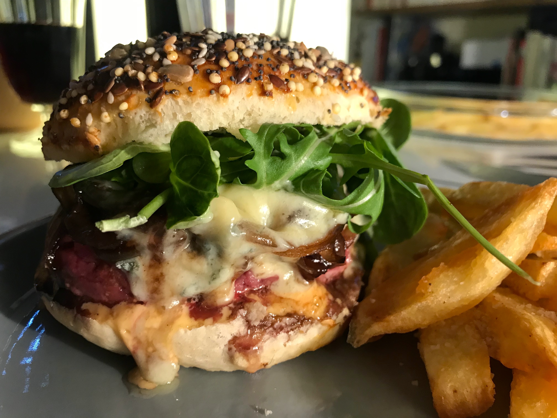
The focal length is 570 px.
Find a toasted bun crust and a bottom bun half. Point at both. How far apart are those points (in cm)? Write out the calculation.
Toasted bun crust: pixel (202, 93), depth ~ 16.1 cm
Bottom bun half: pixel (214, 340), depth ~ 16.8 cm
Difference across the image ~ 7.1 cm
Depth difference = 16.8 - 16.1 = 0.7 cm
Straight-line distance = sqrt(difference across the image**2 + depth difference**2) = sqrt(7.1**2 + 0.7**2) = 7.1 cm
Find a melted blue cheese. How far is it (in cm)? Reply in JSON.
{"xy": [233, 245], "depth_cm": 16.3}
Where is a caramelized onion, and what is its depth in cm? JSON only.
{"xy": [316, 245], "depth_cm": 17.4}
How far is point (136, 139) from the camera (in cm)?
16.2
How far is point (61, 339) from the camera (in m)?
0.184
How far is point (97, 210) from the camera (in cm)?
17.6
